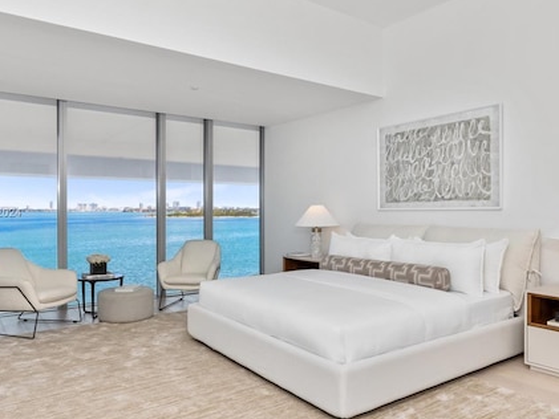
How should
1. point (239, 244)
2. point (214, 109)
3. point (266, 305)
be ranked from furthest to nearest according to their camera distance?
point (239, 244) > point (214, 109) > point (266, 305)

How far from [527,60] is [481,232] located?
59.2 inches

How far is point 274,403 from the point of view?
274 cm

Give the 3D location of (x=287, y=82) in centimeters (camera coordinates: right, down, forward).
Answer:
(8, -126, 456)

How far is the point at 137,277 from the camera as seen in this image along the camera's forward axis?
620cm

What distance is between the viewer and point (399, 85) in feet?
16.4

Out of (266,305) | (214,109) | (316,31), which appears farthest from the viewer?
(214,109)

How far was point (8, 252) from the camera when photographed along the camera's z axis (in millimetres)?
4636

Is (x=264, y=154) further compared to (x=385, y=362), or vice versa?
(x=264, y=154)

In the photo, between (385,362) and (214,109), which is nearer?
(385,362)

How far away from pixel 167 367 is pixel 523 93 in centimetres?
365

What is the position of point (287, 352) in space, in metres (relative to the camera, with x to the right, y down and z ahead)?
(0.05, 0.88, 2.80)

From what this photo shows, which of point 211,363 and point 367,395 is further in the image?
point 211,363

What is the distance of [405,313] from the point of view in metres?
2.84

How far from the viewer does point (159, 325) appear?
4.59 meters

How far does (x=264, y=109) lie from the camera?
19.2 feet

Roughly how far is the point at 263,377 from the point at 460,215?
8.30 ft

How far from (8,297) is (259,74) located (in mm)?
3142

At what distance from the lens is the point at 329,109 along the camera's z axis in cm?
581

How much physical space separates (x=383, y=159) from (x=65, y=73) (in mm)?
3366

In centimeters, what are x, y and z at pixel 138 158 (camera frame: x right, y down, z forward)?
(-189, -68, 612)

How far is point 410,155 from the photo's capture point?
4.83 meters

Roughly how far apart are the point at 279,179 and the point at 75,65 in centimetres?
342
